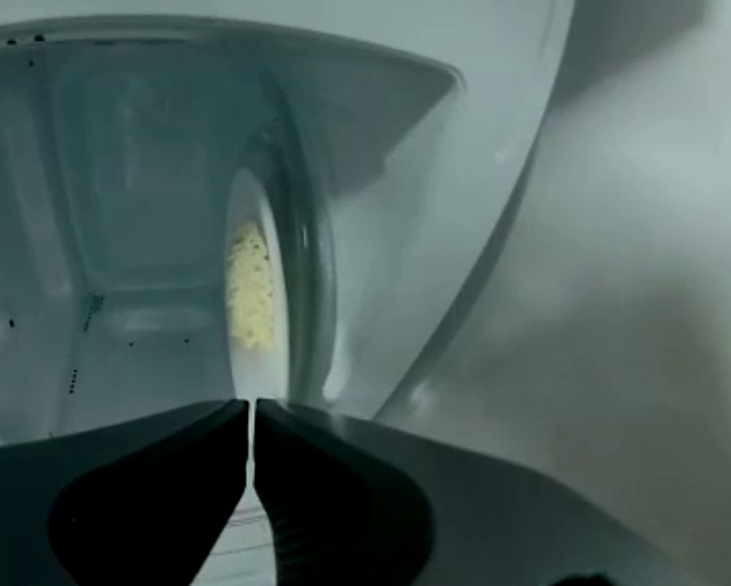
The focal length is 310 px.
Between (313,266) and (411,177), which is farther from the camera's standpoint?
(313,266)

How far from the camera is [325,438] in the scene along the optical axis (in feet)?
0.270

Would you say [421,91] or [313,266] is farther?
[313,266]

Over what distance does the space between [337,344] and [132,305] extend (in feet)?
1.058

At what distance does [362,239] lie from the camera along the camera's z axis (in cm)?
9.6

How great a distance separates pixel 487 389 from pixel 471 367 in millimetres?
10

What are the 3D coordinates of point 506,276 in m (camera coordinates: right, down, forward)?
(0.046, -0.005, 0.104)

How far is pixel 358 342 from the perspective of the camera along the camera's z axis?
0.110m

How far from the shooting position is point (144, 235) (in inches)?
10.97

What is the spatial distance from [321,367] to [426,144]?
10.0 cm

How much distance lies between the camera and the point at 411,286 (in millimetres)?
90

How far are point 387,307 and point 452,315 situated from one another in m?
0.039

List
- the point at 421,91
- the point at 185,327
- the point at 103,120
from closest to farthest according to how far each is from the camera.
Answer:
the point at 421,91, the point at 103,120, the point at 185,327

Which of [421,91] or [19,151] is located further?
[19,151]

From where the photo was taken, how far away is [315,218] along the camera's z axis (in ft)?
0.400

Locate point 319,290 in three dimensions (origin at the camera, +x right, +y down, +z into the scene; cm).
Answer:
(-1.9, -0.1, 12.8)

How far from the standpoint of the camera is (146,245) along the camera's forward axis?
288 mm

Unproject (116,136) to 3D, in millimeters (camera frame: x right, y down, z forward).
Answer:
(-218, -142, 195)

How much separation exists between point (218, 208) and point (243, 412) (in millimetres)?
261

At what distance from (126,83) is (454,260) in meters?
0.281

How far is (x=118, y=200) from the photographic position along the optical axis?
237 millimetres

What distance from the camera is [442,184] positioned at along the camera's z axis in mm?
69

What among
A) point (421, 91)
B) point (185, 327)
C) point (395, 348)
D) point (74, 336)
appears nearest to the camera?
point (421, 91)
